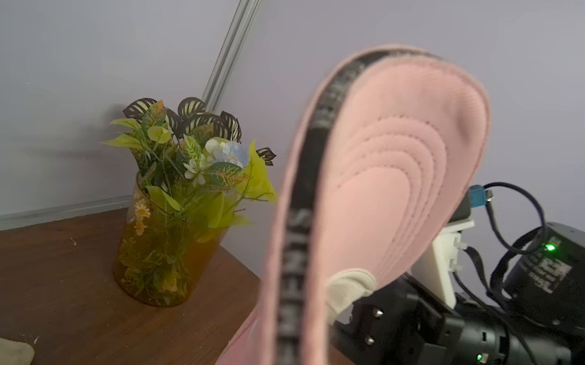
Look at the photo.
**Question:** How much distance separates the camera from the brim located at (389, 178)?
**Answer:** 0.102 metres

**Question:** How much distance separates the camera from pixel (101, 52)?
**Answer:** 0.476 metres

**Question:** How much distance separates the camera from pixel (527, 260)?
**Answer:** 0.251 metres

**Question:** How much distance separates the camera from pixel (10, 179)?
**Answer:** 0.434 metres

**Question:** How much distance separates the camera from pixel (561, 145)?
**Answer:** 0.567 metres

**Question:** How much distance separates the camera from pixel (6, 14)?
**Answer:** 0.358 metres

